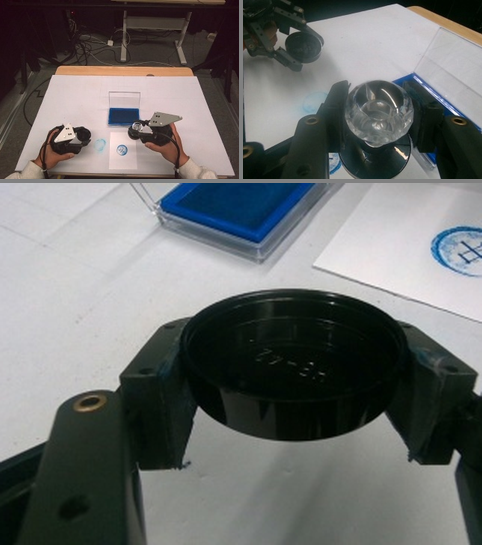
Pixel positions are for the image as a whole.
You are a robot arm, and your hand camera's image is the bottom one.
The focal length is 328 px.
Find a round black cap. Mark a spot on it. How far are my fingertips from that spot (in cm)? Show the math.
Where the fingertips would meet: pixel (282, 349), depth ≈ 10.8 cm
Round black cap: pixel (292, 363), depth ≈ 9.0 cm
Forward = object depth - fingertip depth = 9.0 - 10.8 = -1.8 cm
Right of the fingertips ≈ 0.2 cm
Down from the fingertips ≈ 0.4 cm
Total distance = √(forward² + right² + down²) = √((-1.8)² + 0.2² + 0.4²) = 1.9 cm
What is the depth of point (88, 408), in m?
0.07
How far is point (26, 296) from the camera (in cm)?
20.9
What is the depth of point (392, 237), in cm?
19.8
